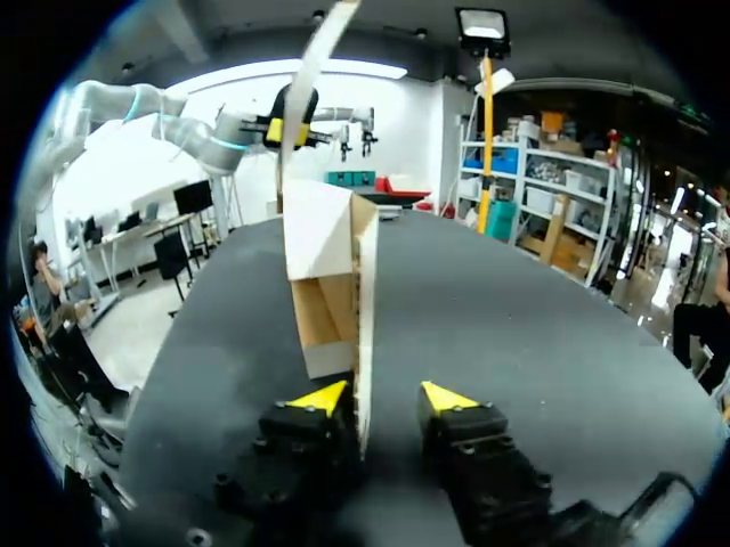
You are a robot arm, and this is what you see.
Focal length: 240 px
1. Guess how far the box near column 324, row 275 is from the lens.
Its depth is about 128 millimetres.
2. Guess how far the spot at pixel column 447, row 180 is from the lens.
Its depth is about 3267 millimetres.
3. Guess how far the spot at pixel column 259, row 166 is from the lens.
Its depth is about 2377 millimetres.
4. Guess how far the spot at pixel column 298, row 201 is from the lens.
Its depth is about 111 millimetres.
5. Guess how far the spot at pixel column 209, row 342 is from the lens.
Its depth is about 204 millimetres.
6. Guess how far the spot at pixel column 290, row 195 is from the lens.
Its depth is about 109 millimetres.
